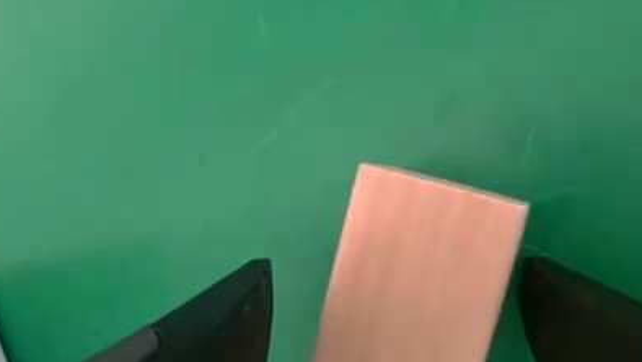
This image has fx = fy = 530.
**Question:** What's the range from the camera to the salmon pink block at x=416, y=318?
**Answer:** 8.7cm

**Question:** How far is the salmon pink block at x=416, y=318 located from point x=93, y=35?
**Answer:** 12.3cm

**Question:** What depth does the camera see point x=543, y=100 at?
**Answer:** 10.6cm

